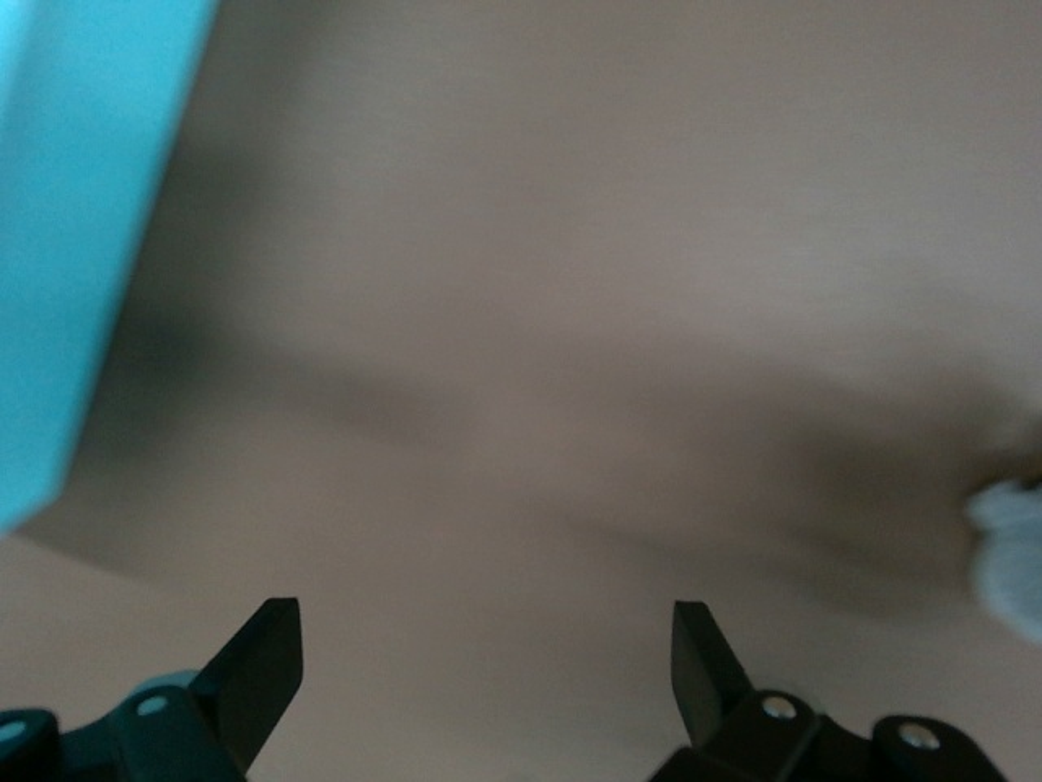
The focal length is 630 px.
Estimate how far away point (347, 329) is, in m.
0.286
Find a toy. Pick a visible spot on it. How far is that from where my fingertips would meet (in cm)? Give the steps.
Where the fingertips would meet: pixel (486, 636), depth ≈ 16.4 cm
Toy: pixel (1013, 551), depth ≈ 30.4 cm
Ahead = object depth − fingertip depth = 30.4 − 16.4 = 14.0 cm
Right of the fingertips ≈ 24.7 cm
Down from the fingertips ≈ 1.2 cm
Straight-line distance = √(ahead² + right² + down²) = √(14.0² + 24.7² + 1.2²) = 28.4 cm
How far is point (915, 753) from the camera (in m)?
0.092
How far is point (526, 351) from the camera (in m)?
0.289
